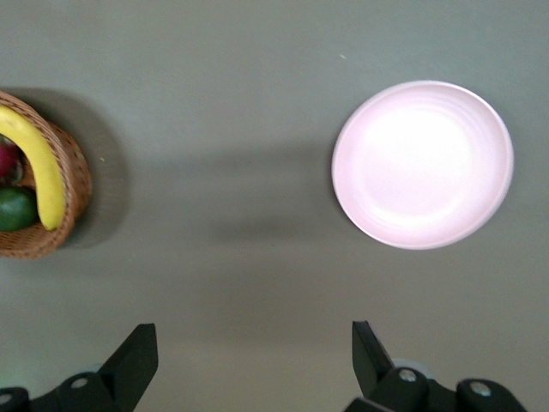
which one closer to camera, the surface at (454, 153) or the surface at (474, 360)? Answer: surface at (454, 153)
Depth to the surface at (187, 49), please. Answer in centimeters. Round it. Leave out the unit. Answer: 43
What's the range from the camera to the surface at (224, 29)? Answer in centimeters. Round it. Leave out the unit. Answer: 41
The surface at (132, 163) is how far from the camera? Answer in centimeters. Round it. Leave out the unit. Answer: 49
